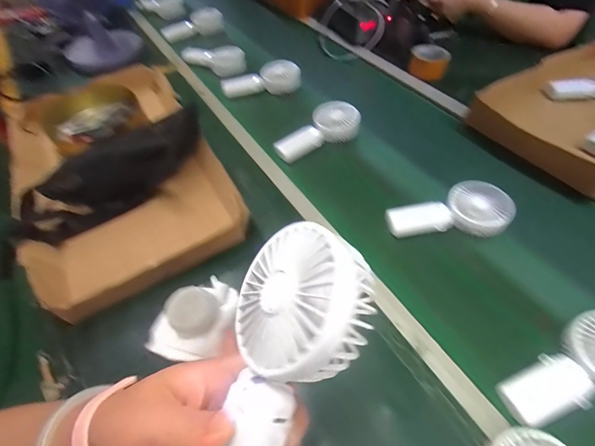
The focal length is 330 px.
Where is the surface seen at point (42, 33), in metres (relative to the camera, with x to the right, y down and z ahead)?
(-0.658, -0.490, 0.850)

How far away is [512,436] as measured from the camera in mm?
313

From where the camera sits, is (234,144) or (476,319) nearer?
(476,319)

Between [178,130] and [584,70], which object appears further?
[584,70]

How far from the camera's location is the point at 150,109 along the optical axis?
826 mm

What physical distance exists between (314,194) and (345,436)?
0.57 metres

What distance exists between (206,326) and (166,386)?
11.1 centimetres

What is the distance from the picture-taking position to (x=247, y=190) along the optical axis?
24.86 inches

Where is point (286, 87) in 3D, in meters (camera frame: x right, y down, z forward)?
(-0.027, -0.337, 0.821)

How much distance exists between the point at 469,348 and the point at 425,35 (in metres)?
0.75

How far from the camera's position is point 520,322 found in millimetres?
457

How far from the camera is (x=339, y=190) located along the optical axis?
86.6 cm

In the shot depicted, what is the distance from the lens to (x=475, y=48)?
3.106 feet

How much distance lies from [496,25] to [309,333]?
1080 mm

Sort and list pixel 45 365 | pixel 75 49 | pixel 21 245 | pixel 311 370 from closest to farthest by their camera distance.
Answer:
1. pixel 311 370
2. pixel 45 365
3. pixel 21 245
4. pixel 75 49

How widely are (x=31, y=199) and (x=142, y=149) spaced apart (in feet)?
0.58

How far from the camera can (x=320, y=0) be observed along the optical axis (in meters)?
1.05

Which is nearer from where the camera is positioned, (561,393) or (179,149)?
(561,393)

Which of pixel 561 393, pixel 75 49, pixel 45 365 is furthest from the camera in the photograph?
pixel 75 49

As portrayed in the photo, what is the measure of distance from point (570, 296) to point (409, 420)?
14.66 inches

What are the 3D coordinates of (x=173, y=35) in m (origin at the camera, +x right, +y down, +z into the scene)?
(-0.363, -0.547, 0.961)

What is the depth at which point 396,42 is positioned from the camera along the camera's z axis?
33.04 inches

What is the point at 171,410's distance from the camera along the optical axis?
0.605ft
